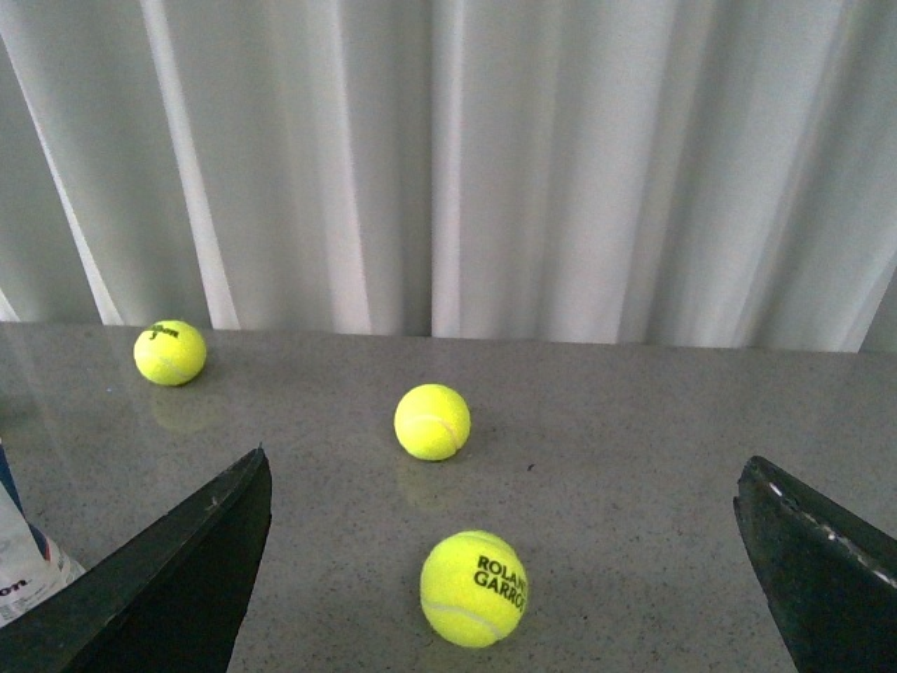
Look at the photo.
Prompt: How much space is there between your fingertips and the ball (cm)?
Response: 25.9 cm

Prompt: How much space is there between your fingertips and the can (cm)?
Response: 32.1 cm

